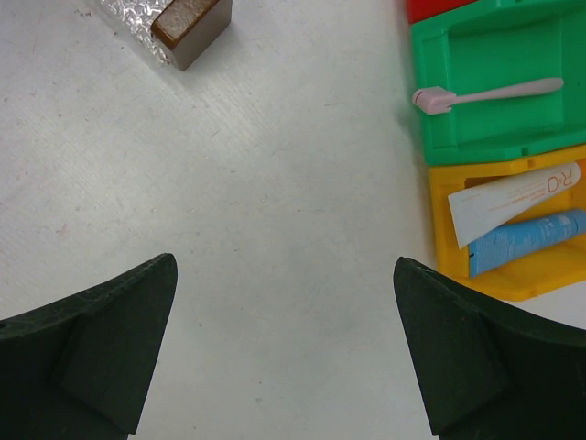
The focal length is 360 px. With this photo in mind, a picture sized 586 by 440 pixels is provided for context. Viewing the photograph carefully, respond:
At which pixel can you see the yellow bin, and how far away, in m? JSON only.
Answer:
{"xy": [442, 239], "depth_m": 0.331}

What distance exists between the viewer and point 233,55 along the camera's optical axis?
0.30m

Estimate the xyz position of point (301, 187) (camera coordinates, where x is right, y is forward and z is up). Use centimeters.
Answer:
(1.0, 33.5, 2.9)

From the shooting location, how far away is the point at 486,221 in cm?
31.3

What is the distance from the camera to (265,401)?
36.7cm

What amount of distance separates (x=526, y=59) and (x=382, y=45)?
0.484 ft

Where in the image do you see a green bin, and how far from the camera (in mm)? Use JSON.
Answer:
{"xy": [549, 37], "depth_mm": 346}

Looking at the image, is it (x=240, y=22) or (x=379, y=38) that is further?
(x=379, y=38)

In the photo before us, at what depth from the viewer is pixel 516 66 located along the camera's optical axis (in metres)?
0.35

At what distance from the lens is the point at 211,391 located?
0.35m

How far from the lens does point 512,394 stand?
0.232ft

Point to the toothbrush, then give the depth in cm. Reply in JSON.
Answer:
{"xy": [485, 93], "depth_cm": 30.8}

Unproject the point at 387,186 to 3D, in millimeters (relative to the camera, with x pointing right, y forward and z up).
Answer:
(94, 349, 31)

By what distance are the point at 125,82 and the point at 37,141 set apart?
0.283 feet

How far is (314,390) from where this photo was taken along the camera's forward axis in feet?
1.23

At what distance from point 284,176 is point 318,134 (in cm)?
4.9

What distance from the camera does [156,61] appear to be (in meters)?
0.30

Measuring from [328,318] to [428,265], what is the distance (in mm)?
117

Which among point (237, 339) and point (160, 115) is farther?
point (237, 339)
